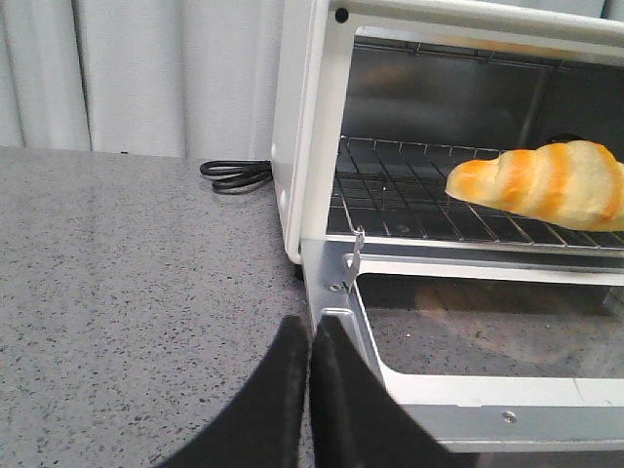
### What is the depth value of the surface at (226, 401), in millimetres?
256 millimetres

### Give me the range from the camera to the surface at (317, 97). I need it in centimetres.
29.2 centimetres

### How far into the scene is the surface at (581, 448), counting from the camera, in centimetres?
20.8 centimetres

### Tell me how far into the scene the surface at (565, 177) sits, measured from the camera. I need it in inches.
12.2 inches

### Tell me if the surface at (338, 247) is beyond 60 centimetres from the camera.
no

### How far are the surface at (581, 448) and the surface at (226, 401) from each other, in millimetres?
168 millimetres

